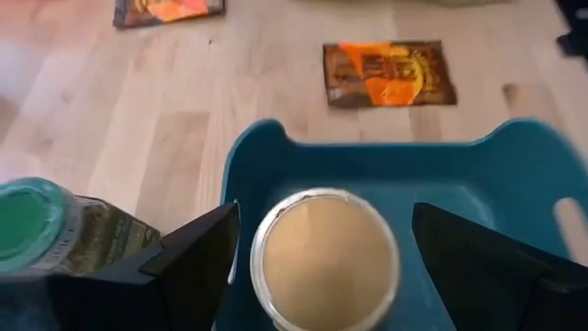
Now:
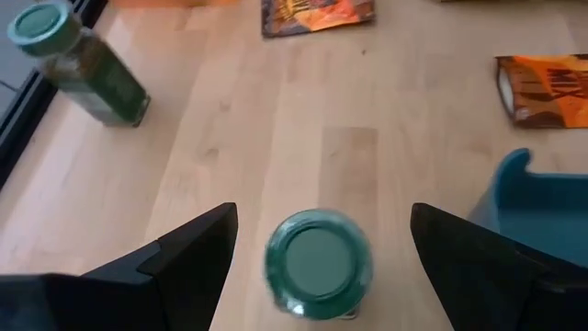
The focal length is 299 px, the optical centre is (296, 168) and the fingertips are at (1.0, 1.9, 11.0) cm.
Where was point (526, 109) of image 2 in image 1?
[338, 90]
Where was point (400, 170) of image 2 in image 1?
[223, 150]
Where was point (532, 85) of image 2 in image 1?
[346, 68]
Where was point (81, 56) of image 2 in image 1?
out of view
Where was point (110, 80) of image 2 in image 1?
out of view
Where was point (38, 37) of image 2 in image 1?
out of view
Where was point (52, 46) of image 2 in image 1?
out of view
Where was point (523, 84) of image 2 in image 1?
[338, 67]
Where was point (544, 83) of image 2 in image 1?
[357, 66]
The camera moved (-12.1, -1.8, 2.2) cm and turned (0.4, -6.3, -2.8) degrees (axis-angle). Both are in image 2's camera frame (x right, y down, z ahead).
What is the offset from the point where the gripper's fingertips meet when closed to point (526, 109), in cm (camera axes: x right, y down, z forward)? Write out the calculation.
Match in image 1: (338, 90)
Lens distortion: small
Without the rotation = (338, 90) rotated by (-0.4, 6.3, 2.8) degrees = (376, 93)
Shift in x = 376 − 526 = -150 px
Pixels from centre = 376 − 296 = 80 px
Depth = (focal length × move right − pixels from centre × move ahead) / shift = (299 × (-12.1) − 80 × 2.2) / (-150) = (-3617.9 − 176) / (-150) = -3793.9 / (-150) = 25.3 cm
Right of the camera ≈ 19.8 cm
Down from the camera ≈ -5.0 cm
Offset = (right, down, depth) − fingertips = (19.8, -5.0, 25.3) − (1.0, 1.9, 11.0) = (18.8, -6.9, 14.3) cm
If I closed now, would that point be between the fingertips? no
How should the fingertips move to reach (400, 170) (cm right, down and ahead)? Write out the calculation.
Match in image 1: (223, 150)
Lens distortion: small
Without the rotation = (223, 150) rotated by (-0.4, 6.3, 2.8) degrees = (258, 150)
Shift in x = 258 − 400 = -142 px
Pixels from centre = 258 − 296 = -38 px
Depth = (focal length × move right − pixels from centre × move ahead) / shift = (299 × (-12.1) − (-38) × 2.2) / (-142) = (-3617.9 − (-83.6)) / (-142) = -3534.3 / (-142) = 24.9 cm
Right of the camera = (x − centre x) × depth / focal length = (400 − 296) × 24.9 / 299 = 8.7 cm
Down from the camera = (y − centre y) × depth / focal length = (170 − 168) × 24.9 / 299 = 0.2 cm
Offset = (right, down, depth) − fingertips = (8.7, 0.2, 24.9) − (1.0, 1.9, 11.0) = (7.7, -1.7, 13.9) cm
If I closed now, would that point be between the fingertips? no
